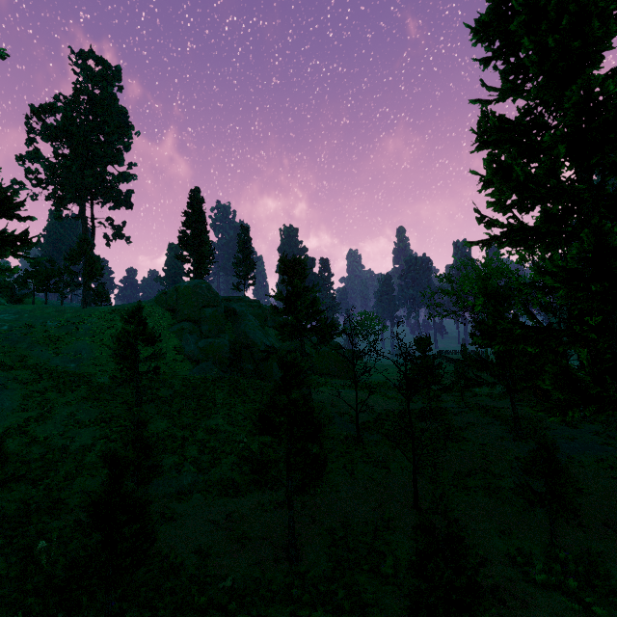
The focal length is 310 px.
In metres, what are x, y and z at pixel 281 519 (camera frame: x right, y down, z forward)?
(-0.98, 7.82, 11.45)

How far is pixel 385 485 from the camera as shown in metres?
14.3

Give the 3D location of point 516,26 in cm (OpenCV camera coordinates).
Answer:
(718, -975, 1066)

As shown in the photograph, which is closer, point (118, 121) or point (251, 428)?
point (251, 428)

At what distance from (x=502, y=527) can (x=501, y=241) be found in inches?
427

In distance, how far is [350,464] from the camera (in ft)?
51.4

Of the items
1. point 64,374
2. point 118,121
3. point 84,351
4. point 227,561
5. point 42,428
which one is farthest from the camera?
point 118,121

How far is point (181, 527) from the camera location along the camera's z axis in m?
10.5

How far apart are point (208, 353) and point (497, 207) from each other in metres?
27.3

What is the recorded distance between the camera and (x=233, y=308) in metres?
39.4

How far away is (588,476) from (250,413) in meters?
17.3

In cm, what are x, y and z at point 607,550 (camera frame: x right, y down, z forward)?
(960, 777, 989)

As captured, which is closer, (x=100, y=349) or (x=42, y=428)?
(x=42, y=428)

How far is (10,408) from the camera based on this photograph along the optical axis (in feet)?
52.1

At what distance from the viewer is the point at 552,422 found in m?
19.6

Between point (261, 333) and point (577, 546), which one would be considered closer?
point (577, 546)

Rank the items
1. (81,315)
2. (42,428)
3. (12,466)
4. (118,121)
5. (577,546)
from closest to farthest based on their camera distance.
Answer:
(577,546) → (12,466) → (42,428) → (81,315) → (118,121)

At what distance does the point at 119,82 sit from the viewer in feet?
173

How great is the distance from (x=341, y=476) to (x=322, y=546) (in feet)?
16.1

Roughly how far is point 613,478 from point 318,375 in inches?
1061

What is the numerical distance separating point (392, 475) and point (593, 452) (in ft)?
31.8

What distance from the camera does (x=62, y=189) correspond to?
44.0m

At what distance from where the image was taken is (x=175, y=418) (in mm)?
17984
